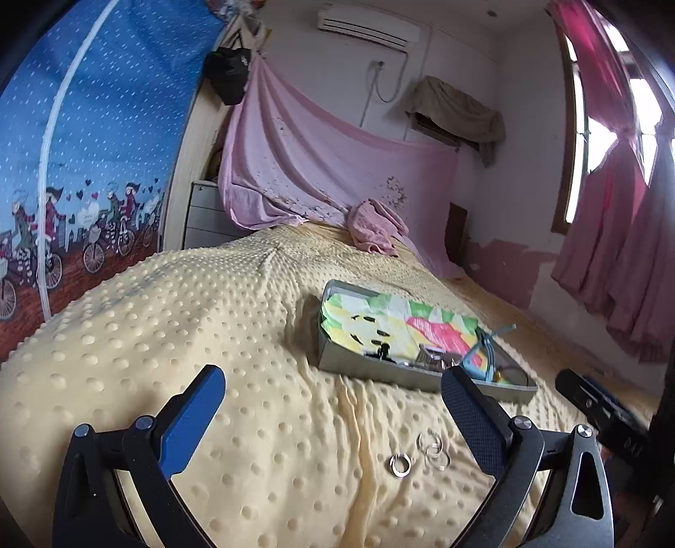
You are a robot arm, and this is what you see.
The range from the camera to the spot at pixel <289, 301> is 0.40 m.
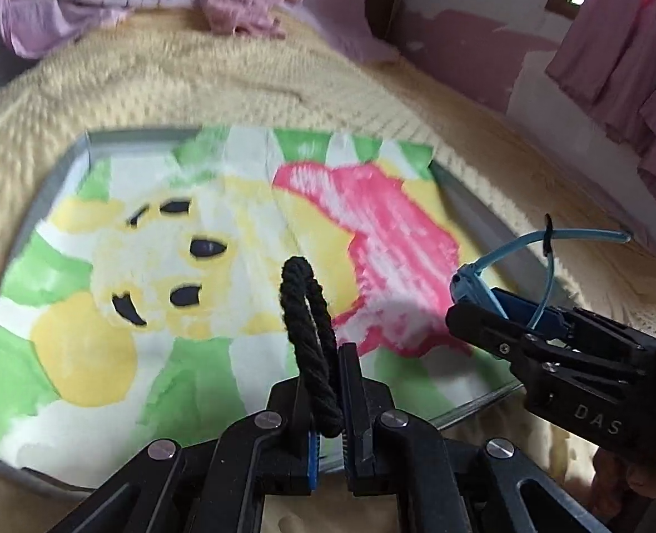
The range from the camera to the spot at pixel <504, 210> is 0.40 m.
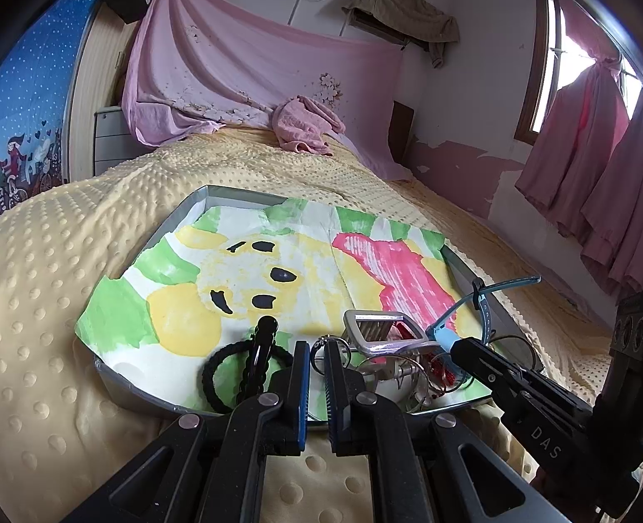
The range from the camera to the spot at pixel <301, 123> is 1.03 m.
